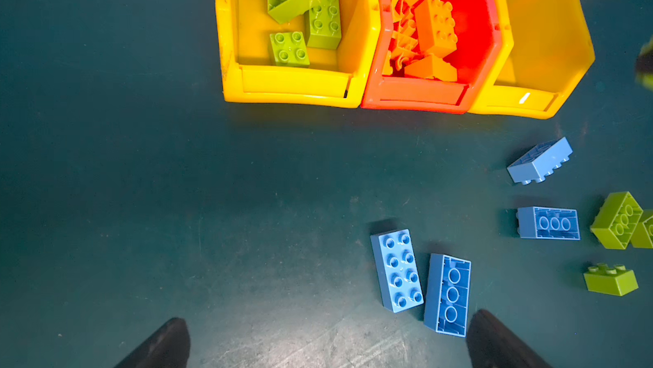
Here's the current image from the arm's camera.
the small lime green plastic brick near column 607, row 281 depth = 31 centimetres
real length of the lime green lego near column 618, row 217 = 7 centimetres
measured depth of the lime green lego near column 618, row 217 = 33 centimetres
